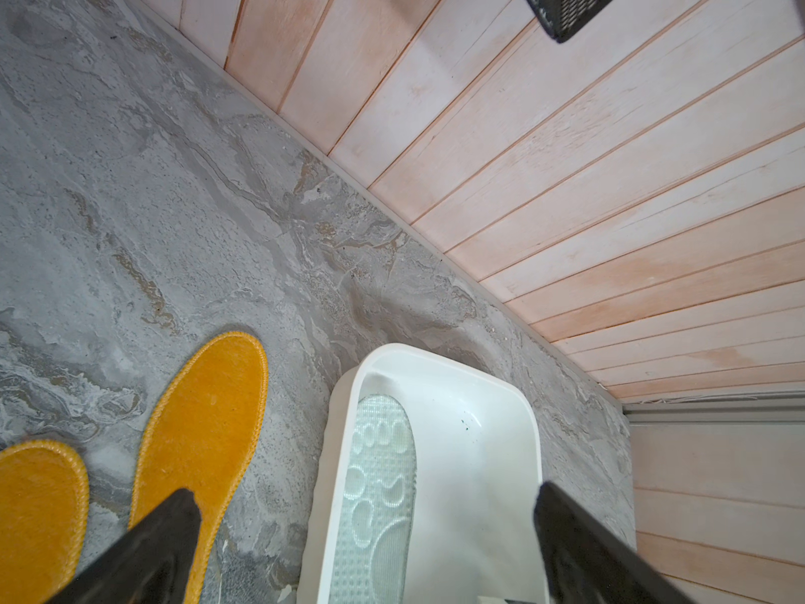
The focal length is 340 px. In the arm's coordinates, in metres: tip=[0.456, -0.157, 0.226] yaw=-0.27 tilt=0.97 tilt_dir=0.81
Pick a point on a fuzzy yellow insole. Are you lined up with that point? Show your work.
Fuzzy yellow insole: pixel (199, 441)
Where the gripper would land if lowered straight down: (214, 462)
Offset right in the image ≈ -0.012 m
Offset up in the image ≈ 0.014 m
Image right, in the arm's axes = (cos(yaw), sin(yaw)) = (cos(-0.27), sin(-0.27)) = (0.964, -0.267)
Image up, in the arm's axes = (-sin(yaw), cos(yaw)) = (0.267, 0.964)
Move = offset right * image right + offset up * image up = -0.012 * (0.964, -0.267) + 0.014 * (0.267, 0.964) = (-0.008, 0.017) m
Goal = tip + move = (0.456, -0.157) + (-0.008, 0.017) = (0.448, -0.140) m
Length of the move = sqrt((-0.008)^2 + 0.017^2) = 0.019 m
Lined up (within 0.02 m)? 0.019 < 0.02, so yes
